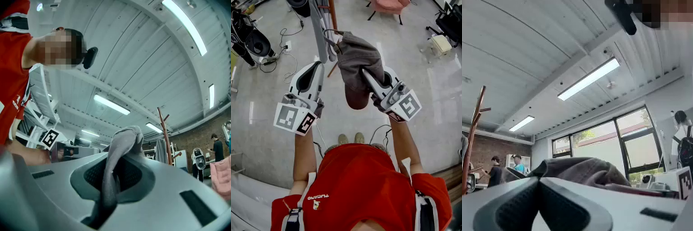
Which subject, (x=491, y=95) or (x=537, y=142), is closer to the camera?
(x=491, y=95)

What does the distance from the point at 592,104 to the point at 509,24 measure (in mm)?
2794

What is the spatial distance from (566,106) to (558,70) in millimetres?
1375

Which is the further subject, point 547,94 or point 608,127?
point 608,127

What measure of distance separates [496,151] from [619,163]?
13.891ft

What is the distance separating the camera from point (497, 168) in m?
1.95

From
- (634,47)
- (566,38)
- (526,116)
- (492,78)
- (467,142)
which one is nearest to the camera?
(467,142)

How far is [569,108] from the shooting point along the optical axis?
3438 millimetres

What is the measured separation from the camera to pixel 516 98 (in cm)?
249.8

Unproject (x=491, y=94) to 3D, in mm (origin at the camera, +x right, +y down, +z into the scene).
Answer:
(-1937, -544, 2137)

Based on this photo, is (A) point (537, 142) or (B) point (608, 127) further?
(A) point (537, 142)

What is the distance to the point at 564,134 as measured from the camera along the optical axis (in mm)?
4388

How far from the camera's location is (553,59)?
1.87m

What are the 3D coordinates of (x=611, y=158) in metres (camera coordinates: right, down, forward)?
(1.027, 1.219, 3.296)

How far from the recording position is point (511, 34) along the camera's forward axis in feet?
4.17

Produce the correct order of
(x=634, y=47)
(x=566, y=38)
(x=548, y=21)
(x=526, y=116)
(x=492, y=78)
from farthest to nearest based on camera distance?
1. (x=526, y=116)
2. (x=634, y=47)
3. (x=492, y=78)
4. (x=566, y=38)
5. (x=548, y=21)

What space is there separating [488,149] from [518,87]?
2924mm

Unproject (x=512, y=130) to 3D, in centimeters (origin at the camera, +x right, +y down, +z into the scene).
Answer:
(-196.7, 46.0, 307.8)

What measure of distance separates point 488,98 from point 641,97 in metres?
3.97

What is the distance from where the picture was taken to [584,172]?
0.18 metres

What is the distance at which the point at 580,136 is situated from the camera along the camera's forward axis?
4.11m

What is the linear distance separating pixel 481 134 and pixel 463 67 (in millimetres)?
2831

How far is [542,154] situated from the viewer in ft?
14.59
